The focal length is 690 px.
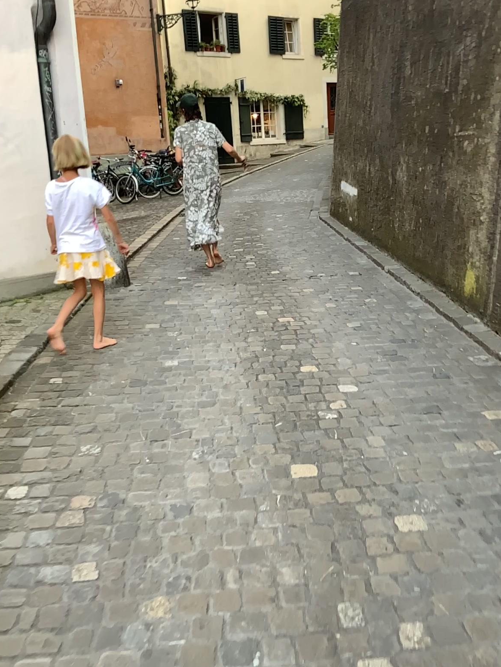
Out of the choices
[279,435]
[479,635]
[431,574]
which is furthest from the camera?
[279,435]

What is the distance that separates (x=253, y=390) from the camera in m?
3.59

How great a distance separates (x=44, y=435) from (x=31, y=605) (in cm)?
114

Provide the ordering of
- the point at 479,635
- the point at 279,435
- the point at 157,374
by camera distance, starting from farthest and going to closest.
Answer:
the point at 157,374
the point at 279,435
the point at 479,635

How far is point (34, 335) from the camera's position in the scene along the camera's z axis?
4425 millimetres

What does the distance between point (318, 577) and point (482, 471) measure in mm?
940

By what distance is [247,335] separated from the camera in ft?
14.5

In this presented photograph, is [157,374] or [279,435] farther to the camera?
[157,374]

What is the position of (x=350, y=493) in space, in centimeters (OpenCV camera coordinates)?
(38, 60, 261)

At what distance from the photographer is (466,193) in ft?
15.5

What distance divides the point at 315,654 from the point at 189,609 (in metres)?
0.40

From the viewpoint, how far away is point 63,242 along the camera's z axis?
4.05 m

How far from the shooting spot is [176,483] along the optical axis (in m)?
2.72

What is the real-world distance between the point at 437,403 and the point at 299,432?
75 cm

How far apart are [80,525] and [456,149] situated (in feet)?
12.3

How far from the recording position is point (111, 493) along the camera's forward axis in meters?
2.67

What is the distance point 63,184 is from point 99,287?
2.11 ft

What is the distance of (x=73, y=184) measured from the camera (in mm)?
4036

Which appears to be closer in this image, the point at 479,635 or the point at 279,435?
the point at 479,635

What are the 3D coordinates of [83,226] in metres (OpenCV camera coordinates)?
(-0.99, -0.64, 4.08)

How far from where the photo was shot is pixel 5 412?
3368 mm

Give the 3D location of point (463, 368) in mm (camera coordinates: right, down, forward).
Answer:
(1184, 191, 3827)
